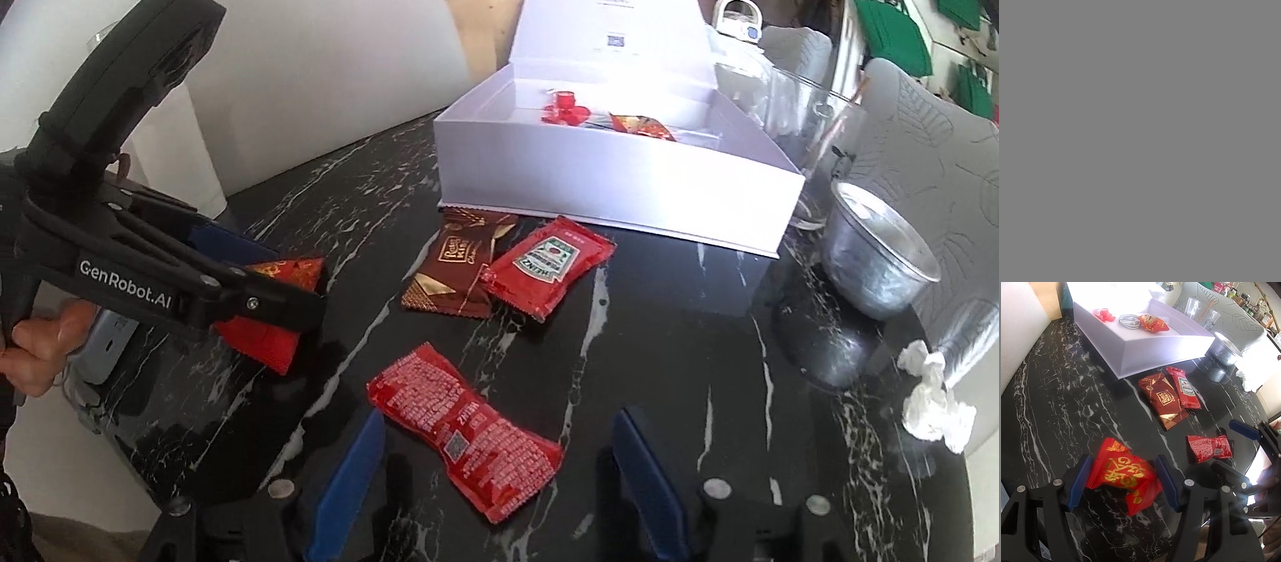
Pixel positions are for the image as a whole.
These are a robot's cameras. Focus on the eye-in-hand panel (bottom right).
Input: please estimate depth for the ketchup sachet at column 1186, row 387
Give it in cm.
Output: 17.3 centimeters
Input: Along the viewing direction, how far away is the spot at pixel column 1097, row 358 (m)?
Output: 0.176 meters
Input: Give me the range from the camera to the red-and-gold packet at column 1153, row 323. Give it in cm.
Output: 21.2 centimeters
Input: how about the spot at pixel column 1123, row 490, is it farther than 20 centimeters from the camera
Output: no
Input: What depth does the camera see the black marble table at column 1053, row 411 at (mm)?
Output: 129 millimeters
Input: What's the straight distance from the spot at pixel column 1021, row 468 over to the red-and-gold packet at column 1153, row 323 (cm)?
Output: 32.1 centimeters
